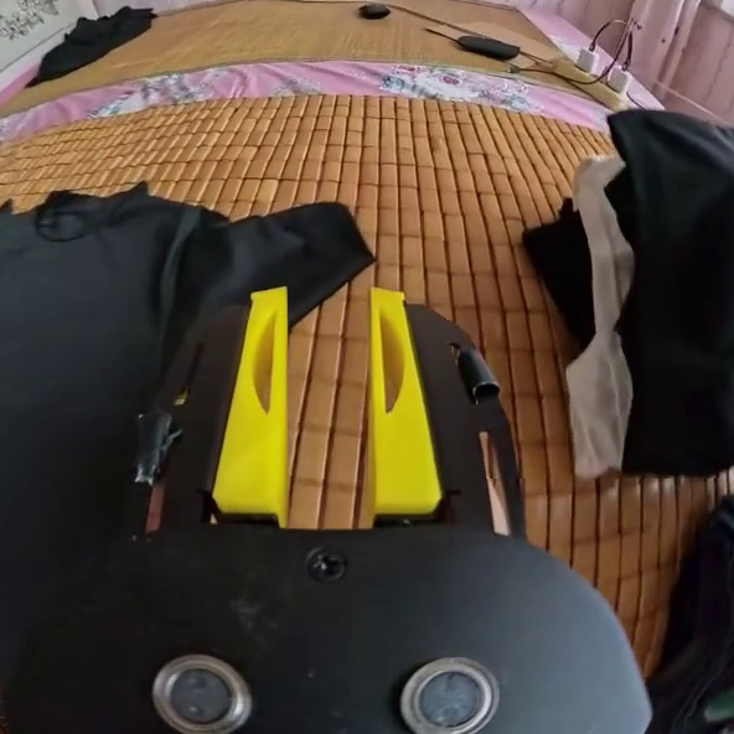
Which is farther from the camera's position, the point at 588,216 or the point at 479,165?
the point at 479,165

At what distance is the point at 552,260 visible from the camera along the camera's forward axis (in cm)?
30.4

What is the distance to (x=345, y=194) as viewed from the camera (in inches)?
14.02

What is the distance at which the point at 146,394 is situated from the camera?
26.3 cm

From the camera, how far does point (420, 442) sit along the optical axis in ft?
0.247

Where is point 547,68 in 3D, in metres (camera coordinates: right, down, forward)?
(0.442, -0.639, 0.540)

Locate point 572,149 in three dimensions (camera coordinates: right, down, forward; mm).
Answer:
(326, -308, 411)

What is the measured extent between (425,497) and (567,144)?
0.583 metres

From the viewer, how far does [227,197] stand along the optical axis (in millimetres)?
348

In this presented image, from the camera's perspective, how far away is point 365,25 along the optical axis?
611 mm

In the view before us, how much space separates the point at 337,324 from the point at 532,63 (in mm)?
794

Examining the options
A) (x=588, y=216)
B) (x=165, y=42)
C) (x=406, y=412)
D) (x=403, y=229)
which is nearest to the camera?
(x=406, y=412)

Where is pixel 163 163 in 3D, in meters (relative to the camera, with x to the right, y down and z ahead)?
(-0.285, -0.275, 0.372)

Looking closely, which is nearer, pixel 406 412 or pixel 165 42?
pixel 406 412

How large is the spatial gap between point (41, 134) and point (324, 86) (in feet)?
2.141

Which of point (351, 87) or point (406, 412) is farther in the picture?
point (351, 87)

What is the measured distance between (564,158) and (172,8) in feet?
5.786

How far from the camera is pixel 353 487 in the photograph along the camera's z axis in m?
0.247

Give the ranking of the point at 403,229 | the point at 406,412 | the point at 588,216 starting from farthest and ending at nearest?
1. the point at 403,229
2. the point at 588,216
3. the point at 406,412

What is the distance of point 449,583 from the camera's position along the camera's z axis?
50 millimetres

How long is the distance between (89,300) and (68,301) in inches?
1.27

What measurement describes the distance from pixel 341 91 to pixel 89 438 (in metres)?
0.603

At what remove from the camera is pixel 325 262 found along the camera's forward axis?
31.5cm
